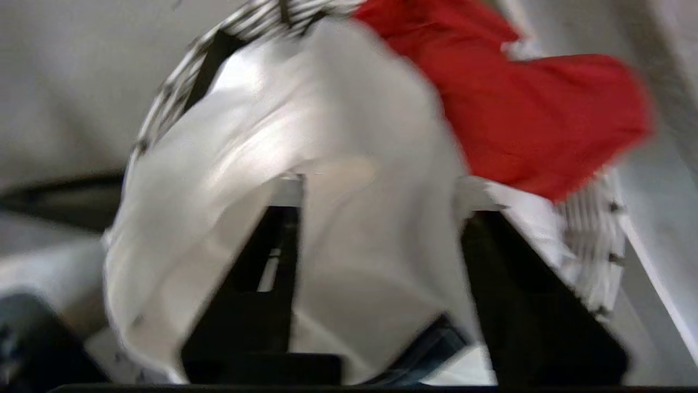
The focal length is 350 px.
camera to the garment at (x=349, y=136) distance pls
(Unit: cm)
around 14.3 centimetres

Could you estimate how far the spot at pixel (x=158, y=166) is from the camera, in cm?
around 16.4 centimetres

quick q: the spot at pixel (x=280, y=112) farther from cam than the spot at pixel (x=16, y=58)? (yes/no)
no

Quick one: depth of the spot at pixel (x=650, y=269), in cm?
around 54.9 centimetres

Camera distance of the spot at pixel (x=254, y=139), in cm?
around 15.3 centimetres

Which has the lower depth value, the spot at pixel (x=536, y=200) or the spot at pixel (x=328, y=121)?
the spot at pixel (x=328, y=121)

